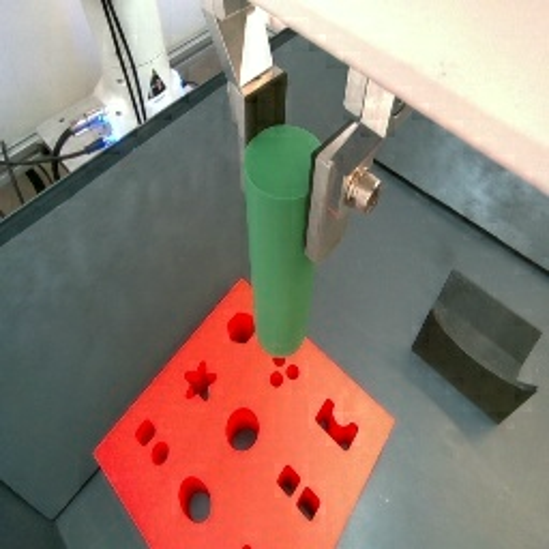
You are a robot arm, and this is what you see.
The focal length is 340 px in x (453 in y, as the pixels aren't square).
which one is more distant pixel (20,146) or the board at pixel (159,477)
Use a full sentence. When pixel (20,146) and the board at pixel (159,477) are compared by camera distance, the farther is pixel (20,146).
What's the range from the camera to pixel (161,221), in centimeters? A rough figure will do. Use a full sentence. In this image, the depth of pixel (161,221) is roughly 43 centimeters.
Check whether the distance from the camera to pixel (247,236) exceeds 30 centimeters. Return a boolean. true
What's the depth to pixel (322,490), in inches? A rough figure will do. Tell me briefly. The distance between the lens and pixel (322,490) is 13 inches.
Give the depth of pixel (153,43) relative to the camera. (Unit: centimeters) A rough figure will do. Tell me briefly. Measured from the camera, pixel (153,43) is 53 centimeters away.
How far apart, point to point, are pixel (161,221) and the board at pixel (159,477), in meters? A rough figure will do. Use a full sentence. The direct distance between pixel (161,221) and the board at pixel (159,477) works out to 0.22 meters.
